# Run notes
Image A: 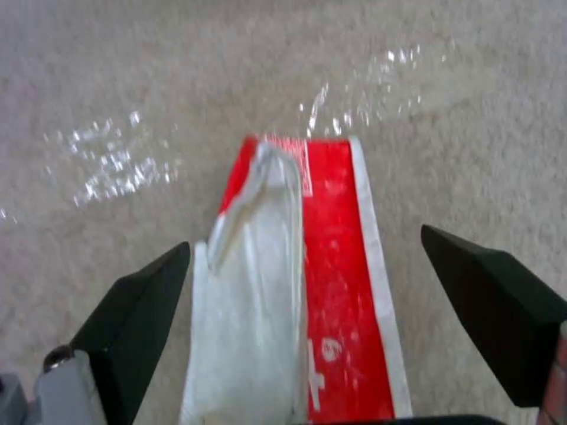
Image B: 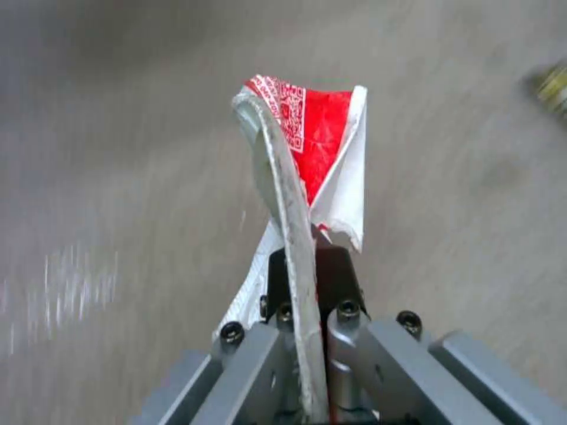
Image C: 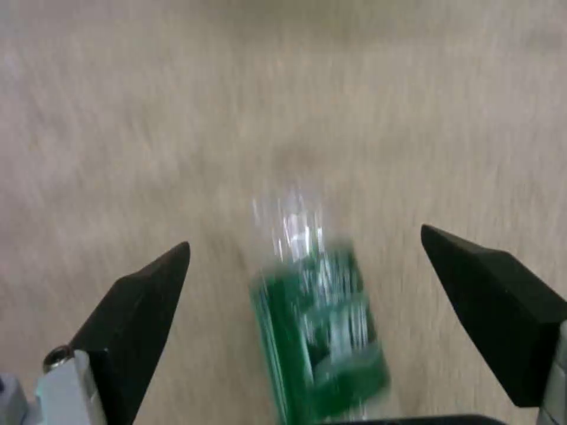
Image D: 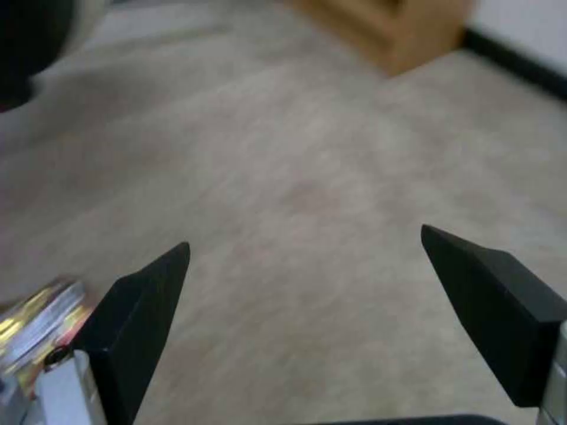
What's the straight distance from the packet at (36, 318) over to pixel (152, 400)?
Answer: Somewhere around 14.9 centimeters.
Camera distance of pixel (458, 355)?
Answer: The camera is 33.4 centimeters from pixel (458, 355).
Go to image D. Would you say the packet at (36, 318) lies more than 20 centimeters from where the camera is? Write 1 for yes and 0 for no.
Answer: 1
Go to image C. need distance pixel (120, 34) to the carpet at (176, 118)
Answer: That's roughly 9.4 centimeters.
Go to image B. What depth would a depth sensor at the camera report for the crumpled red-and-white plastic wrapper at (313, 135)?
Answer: 13.6 centimeters from the camera.
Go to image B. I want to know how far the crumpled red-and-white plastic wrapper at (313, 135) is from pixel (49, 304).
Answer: 21.2 centimeters or so.
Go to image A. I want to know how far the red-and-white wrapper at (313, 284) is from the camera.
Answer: 14.5 centimeters, roughly.
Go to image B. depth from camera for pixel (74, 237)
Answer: It's about 23.6 centimeters away.
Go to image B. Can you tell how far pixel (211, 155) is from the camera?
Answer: Roughly 27.8 centimeters.
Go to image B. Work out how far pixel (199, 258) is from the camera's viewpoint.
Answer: It's 22.9 centimeters away.
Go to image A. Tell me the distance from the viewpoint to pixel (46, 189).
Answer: Around 15.4 centimeters.
